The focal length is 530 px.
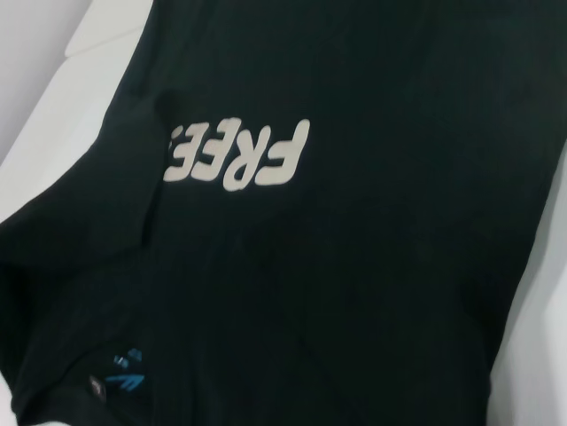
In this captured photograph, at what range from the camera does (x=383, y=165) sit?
29.2 centimetres

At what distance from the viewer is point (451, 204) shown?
0.253 metres

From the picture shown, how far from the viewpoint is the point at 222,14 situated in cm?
51.8

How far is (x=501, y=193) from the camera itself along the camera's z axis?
24.0 cm

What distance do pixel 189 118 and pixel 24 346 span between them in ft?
0.777

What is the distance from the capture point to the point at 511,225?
0.760 ft

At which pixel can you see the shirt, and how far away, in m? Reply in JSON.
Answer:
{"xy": [372, 267], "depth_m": 0.266}

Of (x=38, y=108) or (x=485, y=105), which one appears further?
(x=38, y=108)

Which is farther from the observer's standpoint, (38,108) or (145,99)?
(38,108)

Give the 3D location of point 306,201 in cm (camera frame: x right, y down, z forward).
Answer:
(1.0, -0.8, 31.9)

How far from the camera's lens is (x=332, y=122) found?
33.6cm

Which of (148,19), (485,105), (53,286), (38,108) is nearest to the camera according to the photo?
(485,105)

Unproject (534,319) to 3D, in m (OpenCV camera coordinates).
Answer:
(0.098, 0.042, 0.215)

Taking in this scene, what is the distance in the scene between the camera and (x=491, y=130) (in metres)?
0.257

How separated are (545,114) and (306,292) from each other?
0.472 feet

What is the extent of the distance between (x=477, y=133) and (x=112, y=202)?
322mm

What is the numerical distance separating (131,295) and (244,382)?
14.2cm

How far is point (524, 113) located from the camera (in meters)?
0.250
